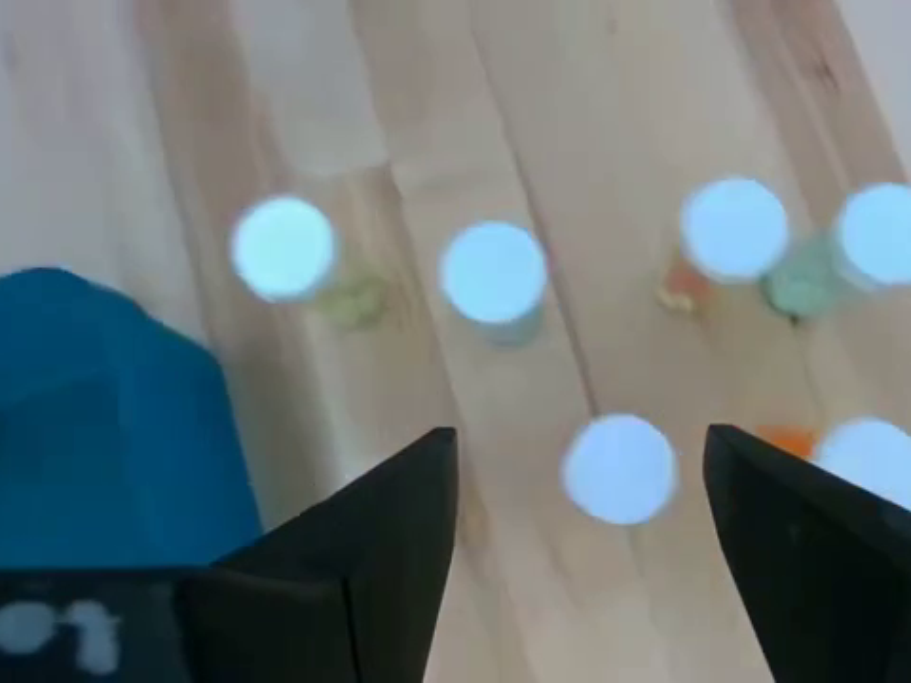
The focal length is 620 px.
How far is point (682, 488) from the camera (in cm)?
20.8
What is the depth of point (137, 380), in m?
0.158
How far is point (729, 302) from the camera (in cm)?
21.5
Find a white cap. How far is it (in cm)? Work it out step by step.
Pixel: (617, 465)
Edges: (576, 440), (667, 501)
Size in the image = sqrt((667 - 576)**2 + (501 - 440)**2) = 110 px
Real size ~ 2.7 cm
Depth = focal length * real size / size in the image = 620 * 2.7 / 110 = 15.2 cm
